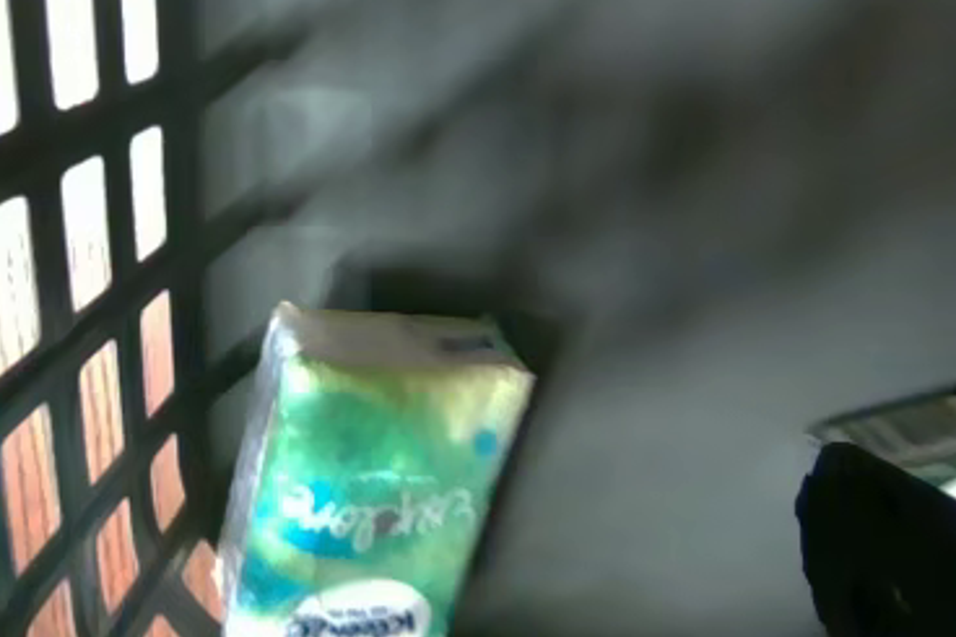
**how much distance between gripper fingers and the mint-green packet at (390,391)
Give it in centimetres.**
6.6

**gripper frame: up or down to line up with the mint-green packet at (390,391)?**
down

